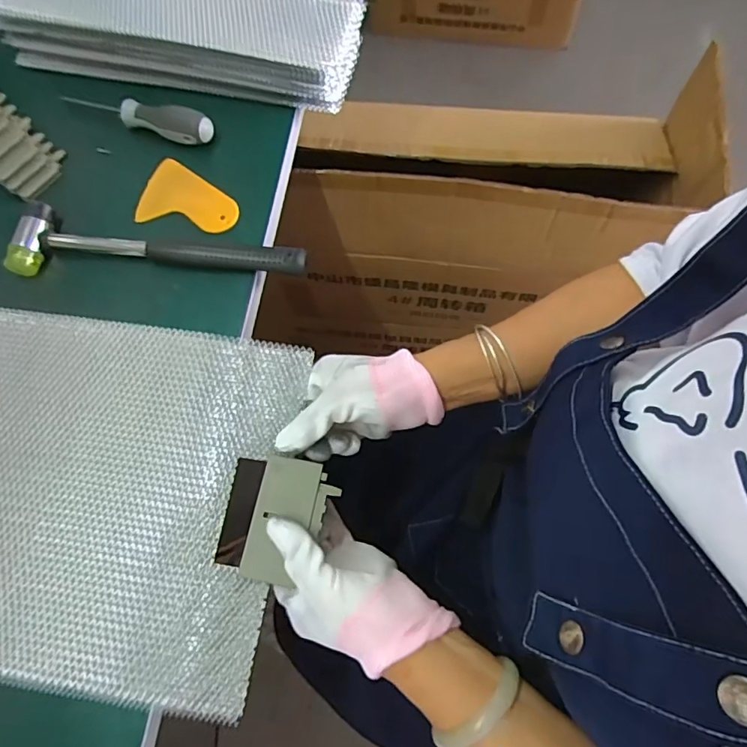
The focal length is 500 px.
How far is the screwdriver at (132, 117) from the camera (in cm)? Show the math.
Opposite edges: (62, 96), (215, 134)
Physical size across the line of sight ≈ 14.6 cm
Apparent size = sqrt((215 - 62)^2 + (134 - 96)^2) = 158 px
Depth = focal length * physical size / apparent size = 500 * 14.6 / 158 = 46.2 cm
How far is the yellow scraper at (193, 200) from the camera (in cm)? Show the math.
Opposite edges: (140, 196), (240, 212)
Physical size across the line of sight ≈ 9.1 cm
Apparent size = sqrt((240 - 140)^2 + (212 - 196)^2) = 101 px
Depth = focal length * physical size / apparent size = 500 * 9.1 / 101 = 45.0 cm
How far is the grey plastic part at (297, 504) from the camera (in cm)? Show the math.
Opposite edges: (307, 461), (273, 585)
Physical size across the line of sight ≈ 9.1 cm
Apparent size = sqrt((307 - 273)^2 + (585 - 461)^2) = 129 px
Depth = focal length * physical size / apparent size = 500 * 9.1 / 129 = 35.3 cm
